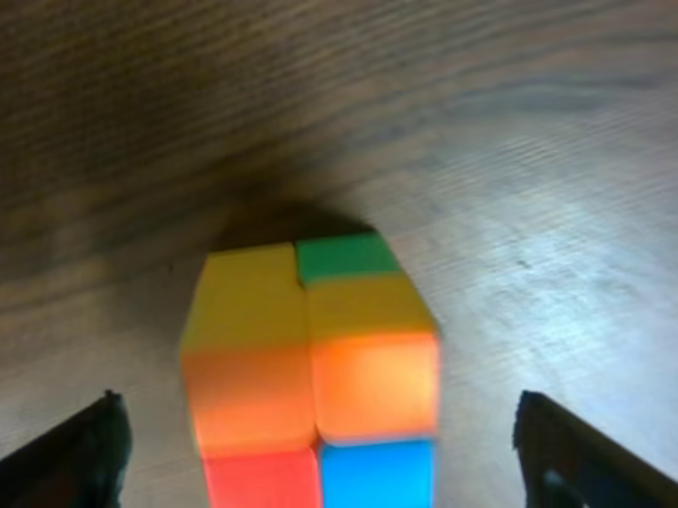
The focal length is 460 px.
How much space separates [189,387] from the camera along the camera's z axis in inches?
3.27

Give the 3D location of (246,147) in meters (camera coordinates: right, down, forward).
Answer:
(-0.024, -0.028, 0.118)

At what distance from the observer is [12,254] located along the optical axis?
121 mm

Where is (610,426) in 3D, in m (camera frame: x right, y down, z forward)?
(0.098, 0.062, 0.170)

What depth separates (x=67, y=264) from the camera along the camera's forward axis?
12.4 centimetres

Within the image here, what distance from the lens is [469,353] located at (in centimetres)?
15.1

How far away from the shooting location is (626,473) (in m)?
0.065

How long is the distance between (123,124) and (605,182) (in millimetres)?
132

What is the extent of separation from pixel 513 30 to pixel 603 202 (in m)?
0.056

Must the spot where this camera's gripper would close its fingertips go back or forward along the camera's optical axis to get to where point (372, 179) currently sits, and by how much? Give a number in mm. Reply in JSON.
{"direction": "forward", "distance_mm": 30}

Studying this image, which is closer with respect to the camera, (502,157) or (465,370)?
(502,157)

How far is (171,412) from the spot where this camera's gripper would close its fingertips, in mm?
74

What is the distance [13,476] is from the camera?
60mm

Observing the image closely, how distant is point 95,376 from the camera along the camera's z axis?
0.455 feet

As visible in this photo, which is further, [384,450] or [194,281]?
[194,281]

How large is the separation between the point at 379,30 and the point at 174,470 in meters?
0.154

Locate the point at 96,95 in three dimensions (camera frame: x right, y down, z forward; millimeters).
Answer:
(-60, -39, 109)

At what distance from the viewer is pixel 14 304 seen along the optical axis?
0.127 m

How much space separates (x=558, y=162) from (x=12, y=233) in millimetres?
151

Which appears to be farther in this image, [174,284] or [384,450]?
[174,284]

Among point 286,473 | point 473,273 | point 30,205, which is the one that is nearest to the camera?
point 286,473

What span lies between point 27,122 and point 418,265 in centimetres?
11.1

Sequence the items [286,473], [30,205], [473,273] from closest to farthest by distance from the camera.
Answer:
[286,473], [30,205], [473,273]

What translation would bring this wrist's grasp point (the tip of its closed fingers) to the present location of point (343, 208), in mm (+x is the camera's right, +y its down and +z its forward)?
(7, -47, 33)

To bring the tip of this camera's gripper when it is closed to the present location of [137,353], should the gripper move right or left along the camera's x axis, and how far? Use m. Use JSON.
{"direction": "left", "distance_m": 0.056}

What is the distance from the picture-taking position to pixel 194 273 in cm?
12.9
